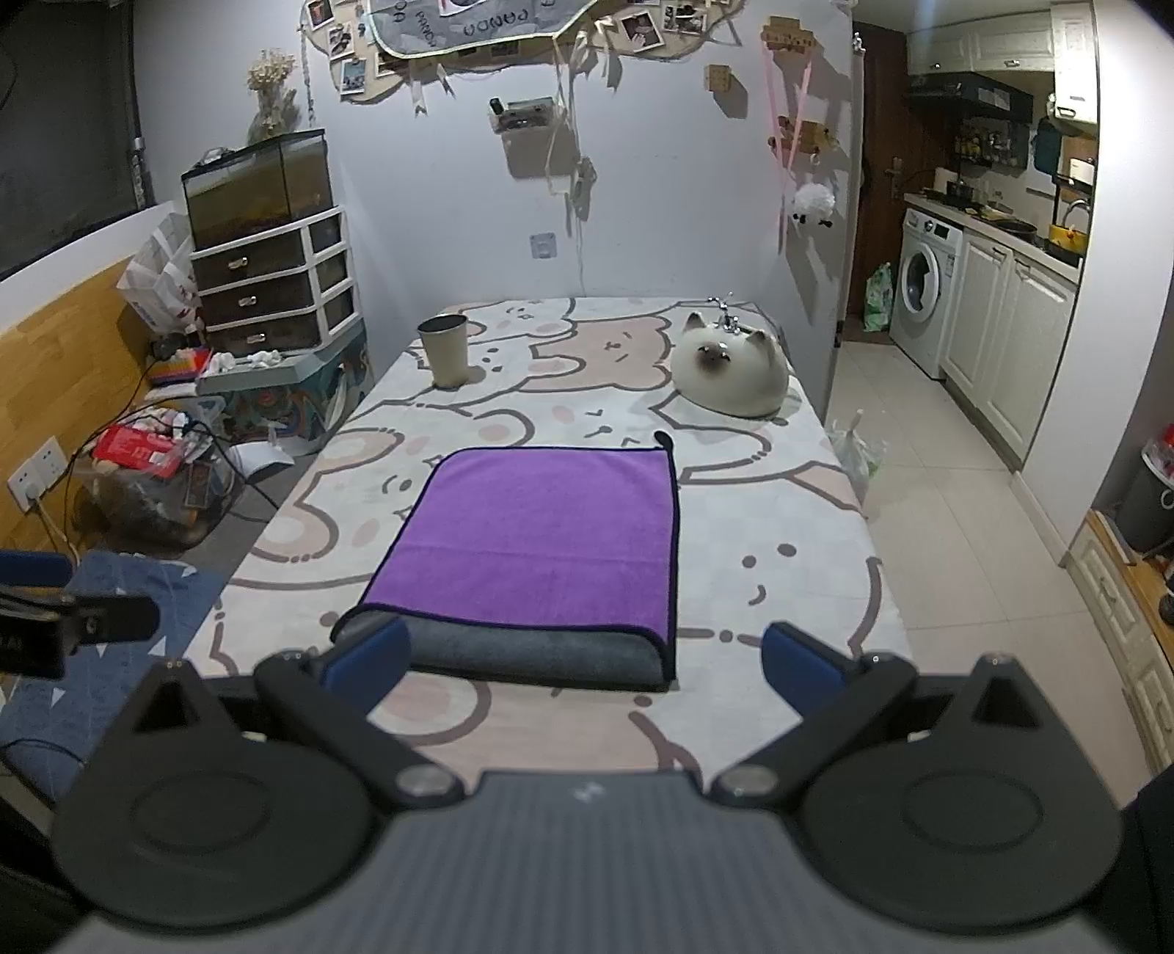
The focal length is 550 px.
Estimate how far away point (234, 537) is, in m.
0.900
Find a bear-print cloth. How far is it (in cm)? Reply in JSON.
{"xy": [776, 541], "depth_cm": 54.3}
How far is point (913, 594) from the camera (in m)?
1.370
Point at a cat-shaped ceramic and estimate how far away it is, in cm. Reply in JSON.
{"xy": [731, 372], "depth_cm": 70.9}
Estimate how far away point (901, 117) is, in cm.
219.9
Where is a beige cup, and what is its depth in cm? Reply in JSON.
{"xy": [446, 332], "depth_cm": 79.3}
